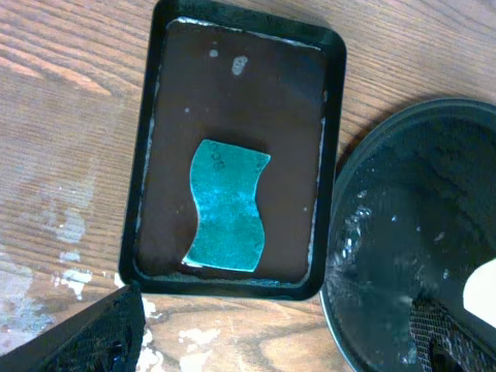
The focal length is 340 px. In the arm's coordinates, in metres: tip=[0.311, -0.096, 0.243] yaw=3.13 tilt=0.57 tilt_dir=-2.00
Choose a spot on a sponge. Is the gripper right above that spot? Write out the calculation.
Sponge: pixel (226, 207)
Spot straight below the gripper: (215, 235)
Gap right in the picture: about 0.011 m
Gap up in the picture: about 0.027 m
Picture right, in the arm's axes = (cos(yaw), sin(yaw)) = (cos(3.13), sin(3.13)) = (-1.000, 0.012)
Picture up, in the arm's axes = (-sin(yaw), cos(yaw)) = (-0.012, -1.000)
Move = gap right * picture right + gap up * picture up = 0.011 * (-1.000, 0.012) + 0.027 * (-0.012, -1.000) = (-0.011, -0.027) m
Goal = tip + move = (0.311, -0.096) + (-0.011, -0.027) = (0.300, -0.123) m
Length of the move = sqrt((-0.011)^2 + (-0.027)^2) = 0.029 m
Lined up (within 0.02 m)? 0.029 >= 0.02, so no
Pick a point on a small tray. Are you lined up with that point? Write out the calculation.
Small tray: pixel (255, 93)
Spot straight below the gripper: (215, 235)
Gap right in the picture: about 0.038 m
Gap up in the picture: about 0.144 m
Picture right, in the arm's axes = (cos(yaw), sin(yaw)) = (cos(3.13), sin(3.13)) = (-1.000, 0.012)
Picture up, in the arm's axes = (-sin(yaw), cos(yaw)) = (-0.012, -1.000)
Move = gap right * picture right + gap up * picture up = 0.038 * (-1.000, 0.012) + 0.144 * (-0.012, -1.000) = (-0.040, -0.144) m
Goal = tip + move = (0.311, -0.096) + (-0.040, -0.144) = (0.271, -0.240) m
Length of the move = sqrt((-0.040)^2 + (-0.144)^2) = 0.149 m
Lined up (within 0.02 m)? 0.149 >= 0.02, so no
